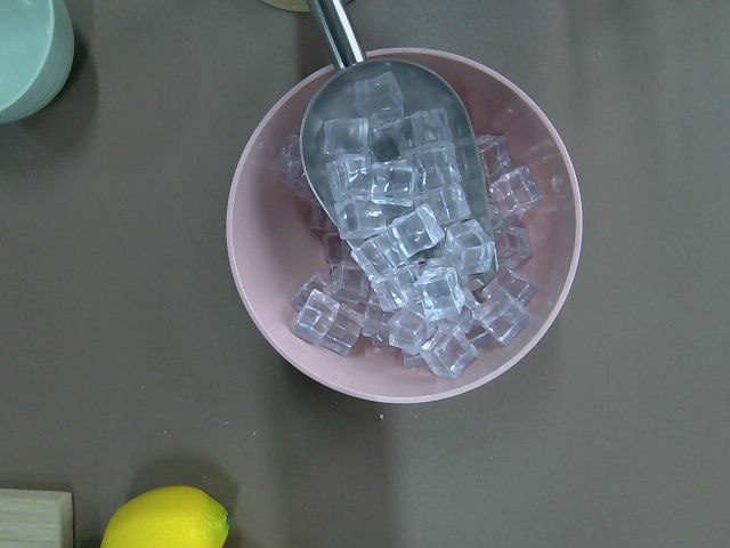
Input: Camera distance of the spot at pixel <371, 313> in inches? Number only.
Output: 13.3
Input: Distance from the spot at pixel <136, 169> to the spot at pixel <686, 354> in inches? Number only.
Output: 17.0
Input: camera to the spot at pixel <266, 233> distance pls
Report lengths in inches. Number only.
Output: 13.5
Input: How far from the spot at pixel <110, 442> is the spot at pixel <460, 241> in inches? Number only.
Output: 12.7
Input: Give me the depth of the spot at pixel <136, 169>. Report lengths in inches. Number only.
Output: 16.6
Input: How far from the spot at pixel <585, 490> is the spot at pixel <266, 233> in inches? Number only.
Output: 11.3
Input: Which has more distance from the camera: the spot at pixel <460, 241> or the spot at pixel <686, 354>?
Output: spot at pixel <686, 354>
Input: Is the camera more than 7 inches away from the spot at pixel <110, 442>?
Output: yes
